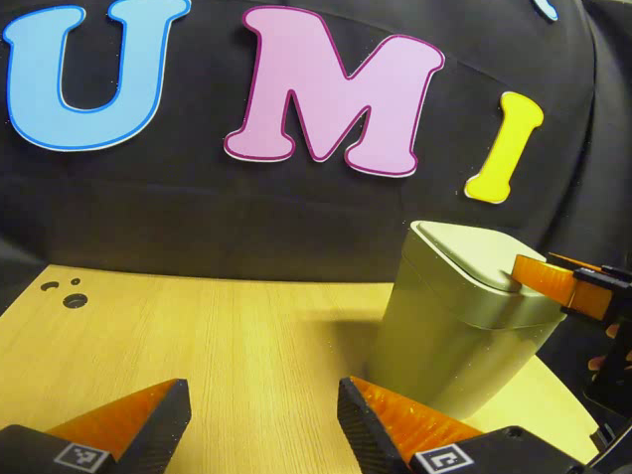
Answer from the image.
* **true distance the light wooden tabletop at <219, 344> to the pale green plastic desktop bin at <463, 329> (cm):** 37.3
* **depth separation the surface at <183, 47> to the light wooden tabletop at <219, 344> (cm):** 11.0
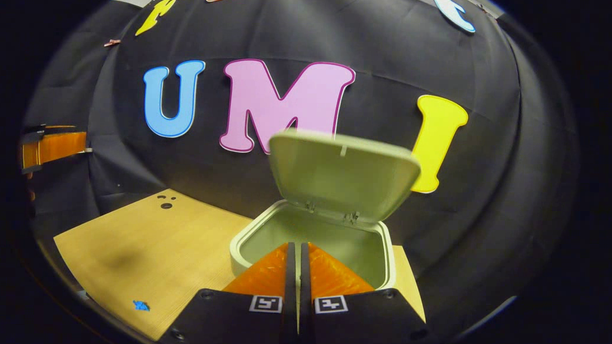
* **true distance the surface at <422, 50> to the bin at <315, 237> (cm):** 55.5
